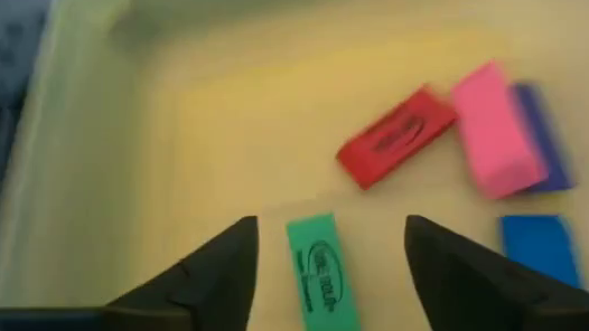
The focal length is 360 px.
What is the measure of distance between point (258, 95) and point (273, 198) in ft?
0.18

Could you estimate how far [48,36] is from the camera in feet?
0.47

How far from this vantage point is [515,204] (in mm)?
135

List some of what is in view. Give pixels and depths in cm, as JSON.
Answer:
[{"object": "purple eraser", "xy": [541, 135], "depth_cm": 13.6}, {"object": "green eraser", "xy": [324, 283], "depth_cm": 13.3}, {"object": "blue eraser", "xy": [540, 249], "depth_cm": 12.2}, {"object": "red eraser", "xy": [398, 138], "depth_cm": 14.9}, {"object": "pink eraser", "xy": [491, 131], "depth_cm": 13.6}]

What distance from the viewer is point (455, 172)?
144 millimetres

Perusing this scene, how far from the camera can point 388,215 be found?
14.3 cm

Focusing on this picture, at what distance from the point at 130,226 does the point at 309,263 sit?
8.0cm

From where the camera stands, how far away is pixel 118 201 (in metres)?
0.16

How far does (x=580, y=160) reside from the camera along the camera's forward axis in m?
0.14

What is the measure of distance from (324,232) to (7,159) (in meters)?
0.16

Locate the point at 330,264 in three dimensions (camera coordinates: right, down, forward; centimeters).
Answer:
(1.4, 3.7, 13.4)

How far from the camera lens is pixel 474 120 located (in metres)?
0.14

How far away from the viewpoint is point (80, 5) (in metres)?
0.15

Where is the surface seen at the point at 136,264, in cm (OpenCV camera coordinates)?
(-6.7, 4.2, 15.3)

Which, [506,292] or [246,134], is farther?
[246,134]

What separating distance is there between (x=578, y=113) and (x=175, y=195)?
0.17 metres

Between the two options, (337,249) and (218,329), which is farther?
(337,249)

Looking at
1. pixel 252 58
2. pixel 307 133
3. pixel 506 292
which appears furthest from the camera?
pixel 252 58
